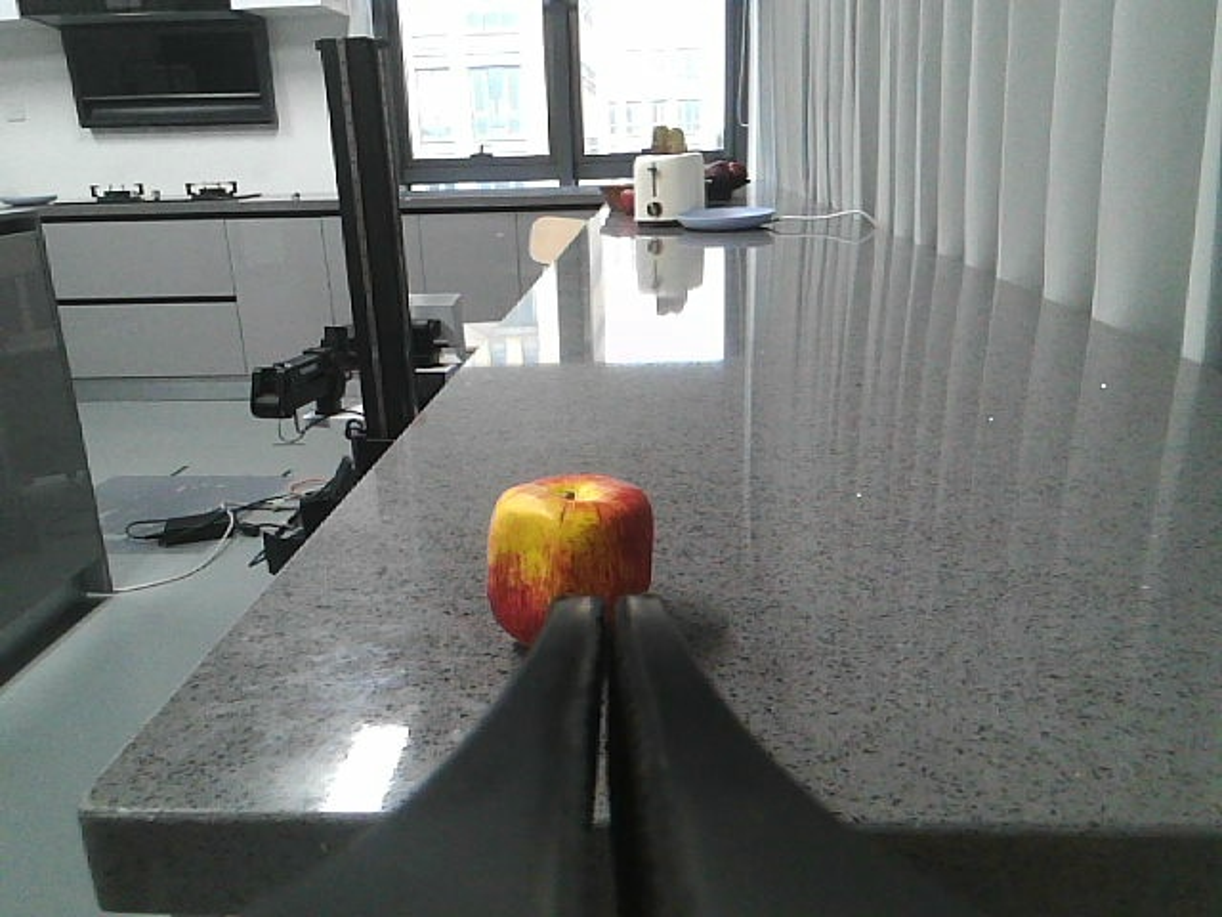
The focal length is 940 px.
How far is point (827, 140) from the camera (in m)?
2.598
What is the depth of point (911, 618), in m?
0.409
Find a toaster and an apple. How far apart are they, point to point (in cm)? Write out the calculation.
Toaster: at (669, 186), depth: about 226.9 cm
Apple: at (571, 545), depth: about 36.0 cm
Gap in the image plane: about 65.0 cm
Depth gap = 226.9 - 36.0 = 190.9 cm
Total distance = sqrt(gap in the image plane^2 + depth gap^2) = sqrt(65.0^2 + 190.9^2) = 201.7 cm
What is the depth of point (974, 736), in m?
0.328
